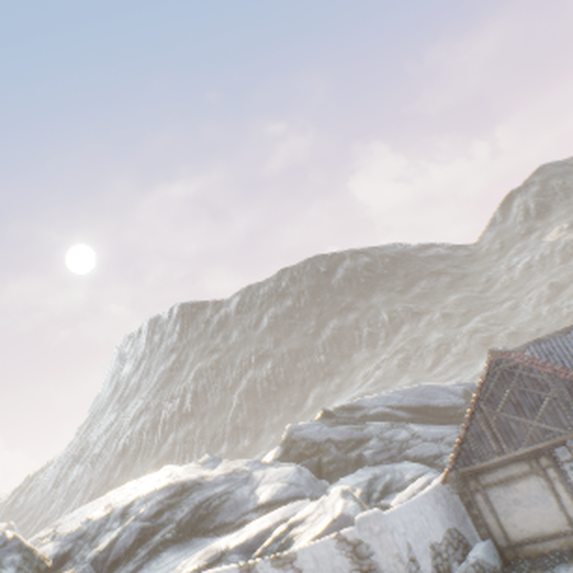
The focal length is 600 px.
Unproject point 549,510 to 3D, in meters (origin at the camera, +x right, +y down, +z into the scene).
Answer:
(7.28, 6.59, 19.34)

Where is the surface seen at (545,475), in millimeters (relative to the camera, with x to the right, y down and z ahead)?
(7216, 5598, 19434)

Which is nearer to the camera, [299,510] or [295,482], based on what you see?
[299,510]

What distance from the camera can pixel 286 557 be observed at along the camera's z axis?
55.9 ft

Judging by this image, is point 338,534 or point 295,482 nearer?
point 338,534

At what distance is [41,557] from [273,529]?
36.2 feet

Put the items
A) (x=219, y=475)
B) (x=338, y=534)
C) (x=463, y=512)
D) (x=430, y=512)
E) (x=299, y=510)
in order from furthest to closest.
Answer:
(x=219, y=475)
(x=299, y=510)
(x=463, y=512)
(x=430, y=512)
(x=338, y=534)

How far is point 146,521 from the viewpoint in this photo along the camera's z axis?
90.9 feet

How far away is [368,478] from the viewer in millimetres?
31656

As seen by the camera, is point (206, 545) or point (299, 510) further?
point (299, 510)

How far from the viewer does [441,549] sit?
18.1 meters

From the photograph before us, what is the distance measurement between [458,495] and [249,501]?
40.9ft

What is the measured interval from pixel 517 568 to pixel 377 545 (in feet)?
17.1

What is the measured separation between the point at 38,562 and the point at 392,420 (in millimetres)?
23084

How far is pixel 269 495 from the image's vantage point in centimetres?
2990

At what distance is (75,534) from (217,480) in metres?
7.94

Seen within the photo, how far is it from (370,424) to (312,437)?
3657mm

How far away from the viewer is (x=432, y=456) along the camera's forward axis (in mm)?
34880

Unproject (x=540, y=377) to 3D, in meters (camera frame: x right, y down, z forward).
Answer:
(7.08, 2.77, 19.47)

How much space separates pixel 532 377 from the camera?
19579 mm

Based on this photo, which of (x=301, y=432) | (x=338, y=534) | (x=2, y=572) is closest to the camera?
(x=338, y=534)

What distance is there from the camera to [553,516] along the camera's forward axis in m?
19.3

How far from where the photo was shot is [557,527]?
1922 cm
